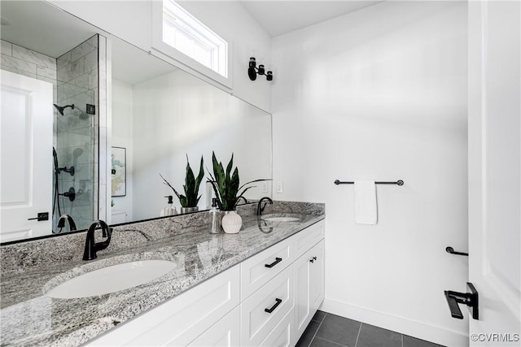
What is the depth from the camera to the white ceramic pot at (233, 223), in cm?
143.3
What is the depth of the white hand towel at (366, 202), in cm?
197.3
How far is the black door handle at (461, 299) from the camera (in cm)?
58.7
